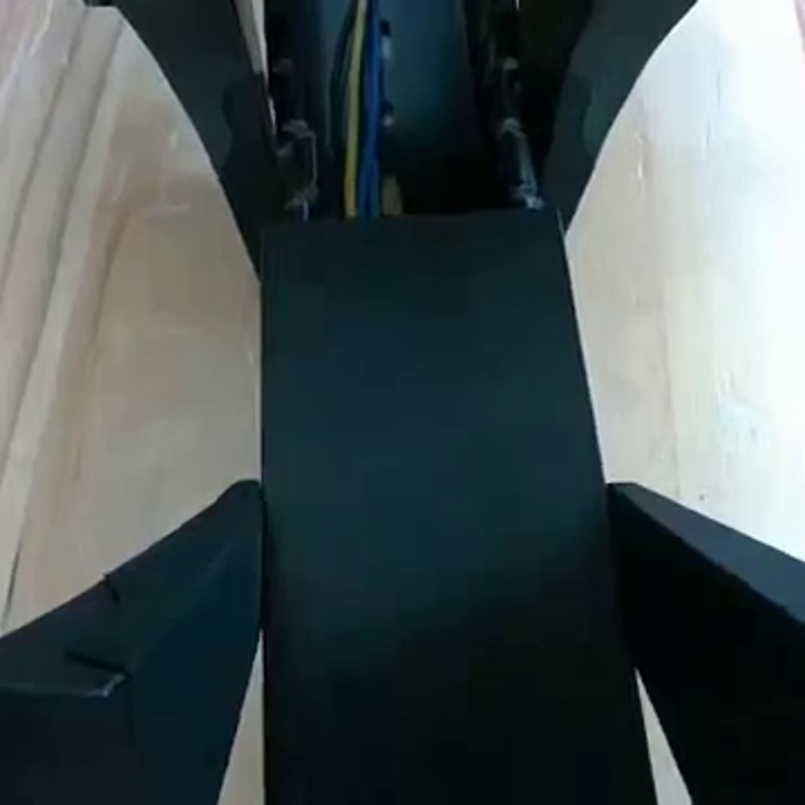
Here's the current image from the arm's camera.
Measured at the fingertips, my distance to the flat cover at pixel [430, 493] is 1.6 centimetres.
